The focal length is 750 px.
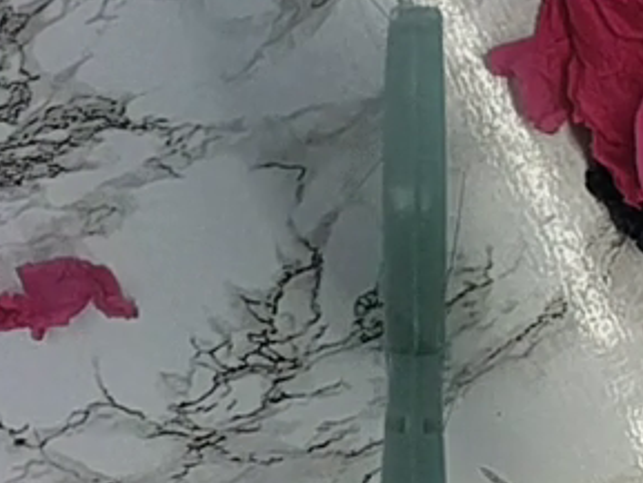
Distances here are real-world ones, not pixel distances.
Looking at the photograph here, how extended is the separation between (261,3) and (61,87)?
0.07 metres

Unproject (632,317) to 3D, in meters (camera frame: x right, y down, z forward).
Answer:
(0.103, 0.027, 0.234)

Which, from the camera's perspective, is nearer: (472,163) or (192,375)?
(472,163)

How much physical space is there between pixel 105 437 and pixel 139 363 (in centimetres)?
3.5

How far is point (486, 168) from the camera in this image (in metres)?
0.23

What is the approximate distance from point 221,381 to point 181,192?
0.217 feet

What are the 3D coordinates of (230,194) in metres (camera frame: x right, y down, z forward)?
(-0.029, -0.015, 0.241)

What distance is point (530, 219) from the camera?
0.760 ft

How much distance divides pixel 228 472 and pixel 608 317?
14.4 cm

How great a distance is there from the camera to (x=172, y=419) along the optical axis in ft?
0.86

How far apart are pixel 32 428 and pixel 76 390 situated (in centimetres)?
2.8

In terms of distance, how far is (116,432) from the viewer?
0.27 m

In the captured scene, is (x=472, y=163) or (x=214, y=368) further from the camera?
(x=214, y=368)

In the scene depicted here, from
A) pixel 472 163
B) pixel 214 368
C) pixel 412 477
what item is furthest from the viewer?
pixel 214 368

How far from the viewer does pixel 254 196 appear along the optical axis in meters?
0.24

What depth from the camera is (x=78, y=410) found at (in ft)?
0.87

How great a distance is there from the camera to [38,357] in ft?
0.87

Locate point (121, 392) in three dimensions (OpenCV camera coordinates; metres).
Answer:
(-0.072, 0.055, 0.262)

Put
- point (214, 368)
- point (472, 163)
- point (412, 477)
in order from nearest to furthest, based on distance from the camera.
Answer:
point (412, 477)
point (472, 163)
point (214, 368)

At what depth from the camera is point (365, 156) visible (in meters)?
0.23

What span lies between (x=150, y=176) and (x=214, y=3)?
2.36 inches

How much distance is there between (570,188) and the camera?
8.97 inches

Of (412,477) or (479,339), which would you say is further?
(479,339)
